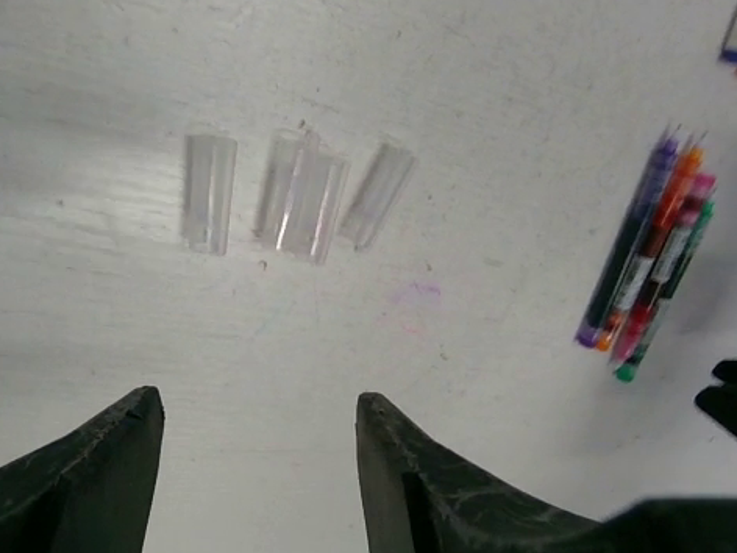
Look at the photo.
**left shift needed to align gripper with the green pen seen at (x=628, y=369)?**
nope

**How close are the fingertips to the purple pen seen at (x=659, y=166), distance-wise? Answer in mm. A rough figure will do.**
around 260 mm

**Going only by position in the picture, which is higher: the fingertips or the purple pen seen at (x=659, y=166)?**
the purple pen seen at (x=659, y=166)

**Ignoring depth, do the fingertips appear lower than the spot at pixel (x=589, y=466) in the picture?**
nope

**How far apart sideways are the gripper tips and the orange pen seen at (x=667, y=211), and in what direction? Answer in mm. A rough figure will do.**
201 mm to the right

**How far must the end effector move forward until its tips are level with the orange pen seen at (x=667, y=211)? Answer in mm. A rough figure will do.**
around 164 mm

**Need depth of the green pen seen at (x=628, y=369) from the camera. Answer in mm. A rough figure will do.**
around 375 mm

